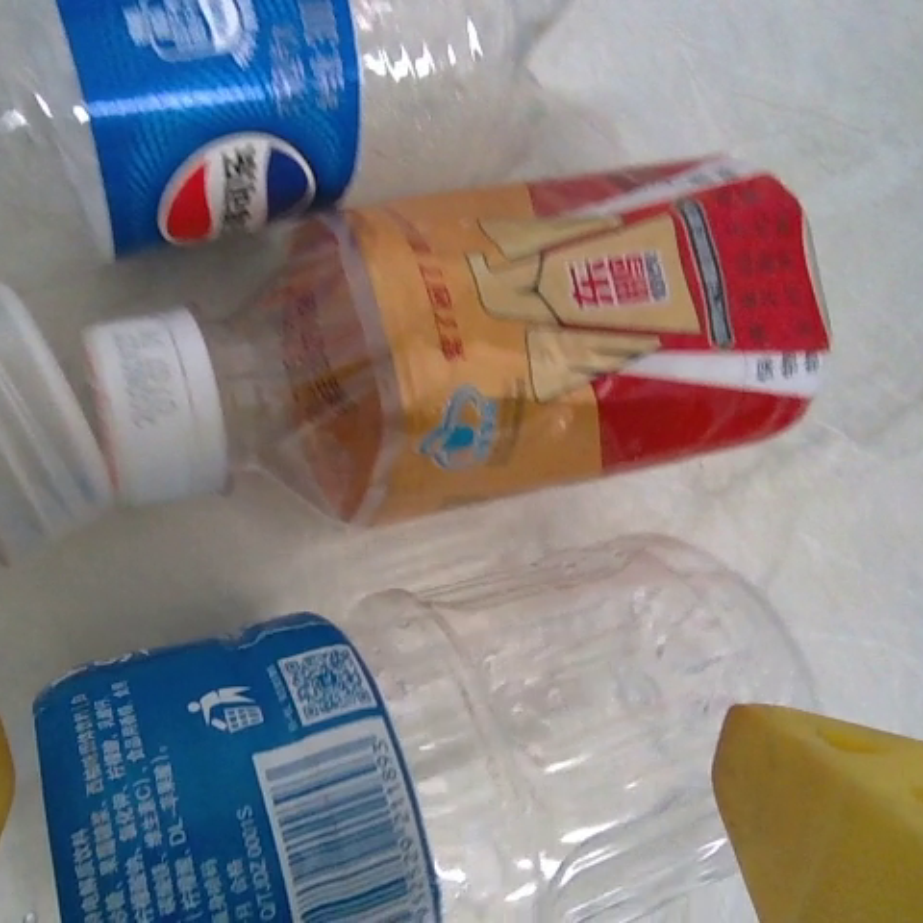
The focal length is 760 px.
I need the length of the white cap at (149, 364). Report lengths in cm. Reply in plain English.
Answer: Measured end to end, the white cap at (149, 364) is approximately 2.8 cm.
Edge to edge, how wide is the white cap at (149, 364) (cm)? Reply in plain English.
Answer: The real width of the white cap at (149, 364) is roughly 1.7 cm.
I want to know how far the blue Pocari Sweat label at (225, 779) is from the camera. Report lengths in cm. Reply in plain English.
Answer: Measured from the camera, the blue Pocari Sweat label at (225, 779) is 8.9 cm away.
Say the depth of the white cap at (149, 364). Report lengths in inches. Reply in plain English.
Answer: The white cap at (149, 364) sits 4.4 in from the camera.
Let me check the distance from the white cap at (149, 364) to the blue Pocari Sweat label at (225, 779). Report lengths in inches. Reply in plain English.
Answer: The distance separating the white cap at (149, 364) and the blue Pocari Sweat label at (225, 779) is roughly 2.3 in.
